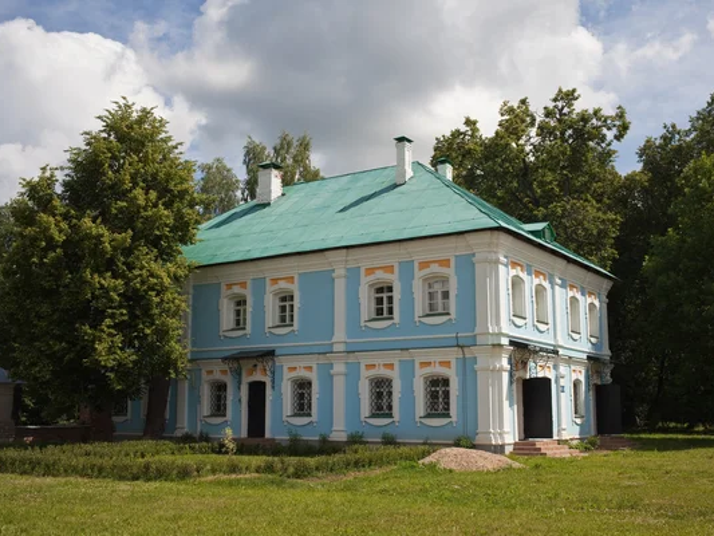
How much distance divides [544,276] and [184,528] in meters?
16.3

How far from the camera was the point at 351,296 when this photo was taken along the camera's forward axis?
22.6m

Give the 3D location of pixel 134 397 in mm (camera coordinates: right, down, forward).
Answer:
(-6369, 3704, 23495)

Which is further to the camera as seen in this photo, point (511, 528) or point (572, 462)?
point (572, 462)

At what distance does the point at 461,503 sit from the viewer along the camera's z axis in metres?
11.4

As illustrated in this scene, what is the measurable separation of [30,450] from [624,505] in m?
12.0

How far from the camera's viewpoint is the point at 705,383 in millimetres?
26784

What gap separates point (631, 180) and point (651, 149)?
2.36 metres

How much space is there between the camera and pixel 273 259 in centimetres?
2395

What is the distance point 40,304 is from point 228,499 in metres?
12.0

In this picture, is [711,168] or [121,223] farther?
[711,168]

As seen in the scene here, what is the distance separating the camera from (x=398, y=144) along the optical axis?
81.4 ft

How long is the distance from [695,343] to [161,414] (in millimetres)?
17039

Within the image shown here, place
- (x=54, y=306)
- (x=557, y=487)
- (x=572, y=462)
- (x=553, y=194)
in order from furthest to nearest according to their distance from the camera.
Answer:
(x=553, y=194) > (x=54, y=306) > (x=572, y=462) > (x=557, y=487)

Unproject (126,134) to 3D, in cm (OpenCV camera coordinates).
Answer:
(-654, -378, 2328)

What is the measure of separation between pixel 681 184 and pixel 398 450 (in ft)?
59.2

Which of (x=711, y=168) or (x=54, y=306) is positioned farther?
(x=711, y=168)

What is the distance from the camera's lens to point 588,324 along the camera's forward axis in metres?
26.9

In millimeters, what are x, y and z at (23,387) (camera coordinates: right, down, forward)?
(-9324, 3353, 22994)

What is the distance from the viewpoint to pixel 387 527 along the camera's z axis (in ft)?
30.5

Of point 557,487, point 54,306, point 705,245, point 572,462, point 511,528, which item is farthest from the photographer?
point 705,245

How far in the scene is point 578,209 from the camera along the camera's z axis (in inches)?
1222

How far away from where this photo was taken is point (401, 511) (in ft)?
34.6
